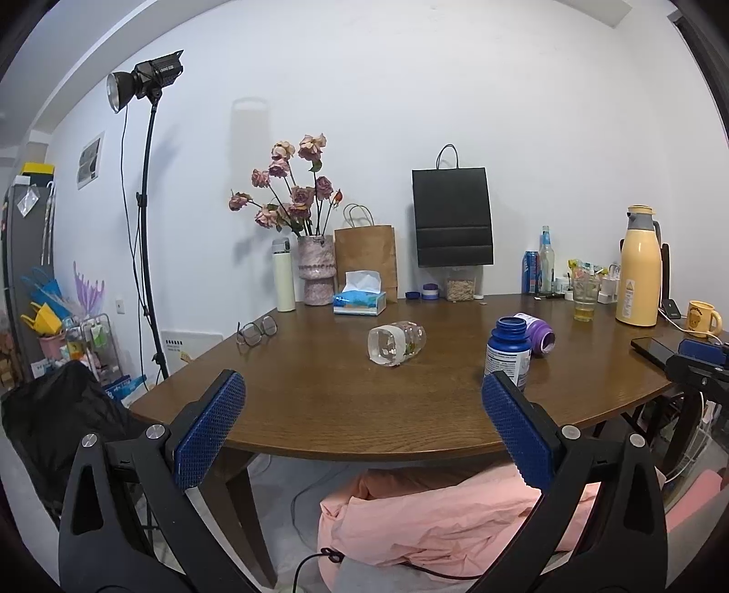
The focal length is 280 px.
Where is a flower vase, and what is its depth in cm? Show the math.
Location: (317, 268)
Opposite edges: (299, 271), (335, 270)
Apparent size = sqrt((335 - 299)**2 + (271 - 270)**2) = 36 px
Physical size ~ 12.6 cm
Distance = focal length * physical size / apparent size = 280 * 12.6 / 36 = 98.0 cm
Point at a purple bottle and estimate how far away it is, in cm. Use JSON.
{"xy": [542, 338], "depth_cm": 40.5}
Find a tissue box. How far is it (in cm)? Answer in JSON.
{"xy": [353, 301], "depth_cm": 80.4}
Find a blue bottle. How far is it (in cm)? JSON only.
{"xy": [510, 346], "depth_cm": 31.8}
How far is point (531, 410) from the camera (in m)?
0.076
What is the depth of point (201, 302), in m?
1.135
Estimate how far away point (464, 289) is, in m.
0.922
